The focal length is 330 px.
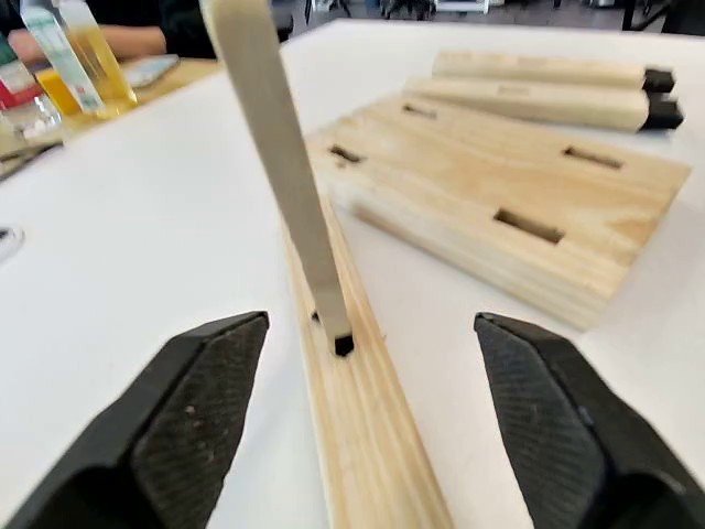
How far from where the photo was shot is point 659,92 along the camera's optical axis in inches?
11.37

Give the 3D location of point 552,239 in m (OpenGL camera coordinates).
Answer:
(0.095, 0.026, -0.169)

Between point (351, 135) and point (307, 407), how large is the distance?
20.1 centimetres

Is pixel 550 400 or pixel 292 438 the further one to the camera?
pixel 292 438

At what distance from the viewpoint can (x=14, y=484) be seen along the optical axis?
13.2 centimetres

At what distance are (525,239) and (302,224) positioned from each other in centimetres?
12.6

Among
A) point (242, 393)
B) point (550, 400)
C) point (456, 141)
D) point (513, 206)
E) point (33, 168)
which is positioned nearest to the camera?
point (550, 400)

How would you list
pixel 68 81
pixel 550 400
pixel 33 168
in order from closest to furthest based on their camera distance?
pixel 550 400 → pixel 33 168 → pixel 68 81

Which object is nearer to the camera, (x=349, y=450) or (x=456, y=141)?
(x=349, y=450)

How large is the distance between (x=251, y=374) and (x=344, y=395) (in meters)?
0.045

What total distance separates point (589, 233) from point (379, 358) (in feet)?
0.392

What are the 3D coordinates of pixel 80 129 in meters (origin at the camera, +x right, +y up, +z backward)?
(-0.356, 0.203, -0.418)

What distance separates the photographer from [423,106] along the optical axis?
0.912ft

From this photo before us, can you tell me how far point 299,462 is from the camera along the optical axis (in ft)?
0.425

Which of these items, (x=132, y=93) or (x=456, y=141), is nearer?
(x=456, y=141)

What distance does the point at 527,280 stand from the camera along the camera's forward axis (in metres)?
0.160

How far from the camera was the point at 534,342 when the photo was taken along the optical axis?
0.069m

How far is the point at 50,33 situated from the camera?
15.64 inches

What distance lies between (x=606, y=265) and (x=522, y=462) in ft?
0.379

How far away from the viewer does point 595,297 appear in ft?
0.465

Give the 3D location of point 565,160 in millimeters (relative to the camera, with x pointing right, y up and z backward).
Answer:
(123, 80, -205)

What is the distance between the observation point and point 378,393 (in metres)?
0.124

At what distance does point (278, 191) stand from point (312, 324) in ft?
0.285
